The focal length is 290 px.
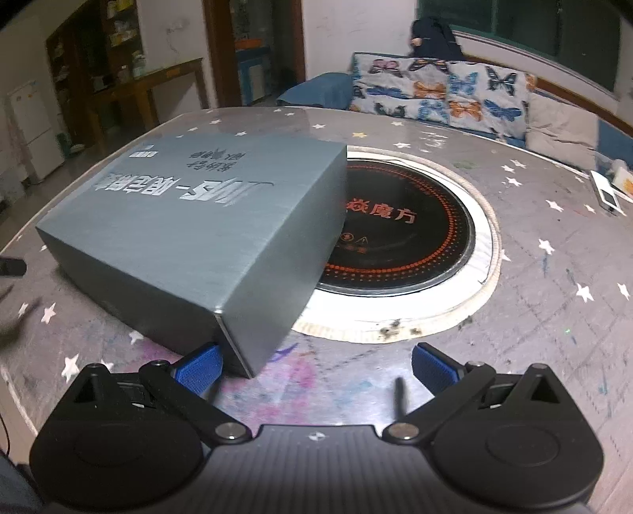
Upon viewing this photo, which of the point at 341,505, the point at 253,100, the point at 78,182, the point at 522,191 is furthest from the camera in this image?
the point at 253,100

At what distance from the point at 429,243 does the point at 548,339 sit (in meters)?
0.14

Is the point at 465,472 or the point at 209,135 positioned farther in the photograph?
the point at 209,135

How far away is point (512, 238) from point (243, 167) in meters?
0.27

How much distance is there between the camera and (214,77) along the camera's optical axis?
2.05 metres

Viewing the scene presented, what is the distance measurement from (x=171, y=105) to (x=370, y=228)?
301.3 centimetres

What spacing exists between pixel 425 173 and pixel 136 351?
37.9 cm

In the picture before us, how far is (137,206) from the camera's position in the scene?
19.9 centimetres

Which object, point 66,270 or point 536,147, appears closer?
point 66,270

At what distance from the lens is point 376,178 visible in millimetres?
348

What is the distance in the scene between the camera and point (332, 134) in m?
0.45

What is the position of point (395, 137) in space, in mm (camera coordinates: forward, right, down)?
(440, 132, -226)

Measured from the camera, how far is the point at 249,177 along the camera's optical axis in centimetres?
20.7

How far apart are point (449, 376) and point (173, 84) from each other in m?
3.11

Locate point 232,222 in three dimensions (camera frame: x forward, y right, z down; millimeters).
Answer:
(169, -50, -30)

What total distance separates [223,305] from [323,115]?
0.53 meters

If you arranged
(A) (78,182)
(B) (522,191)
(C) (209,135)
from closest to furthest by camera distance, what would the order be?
1. (C) (209,135)
2. (B) (522,191)
3. (A) (78,182)

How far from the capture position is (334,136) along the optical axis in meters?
0.45

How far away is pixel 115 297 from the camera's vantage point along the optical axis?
7.02 inches

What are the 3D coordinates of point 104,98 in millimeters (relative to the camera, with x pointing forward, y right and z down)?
(1580, -1690, -1396)

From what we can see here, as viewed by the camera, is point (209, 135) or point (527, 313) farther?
point (209, 135)

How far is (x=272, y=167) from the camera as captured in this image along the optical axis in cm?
21.5

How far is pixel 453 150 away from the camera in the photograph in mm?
408
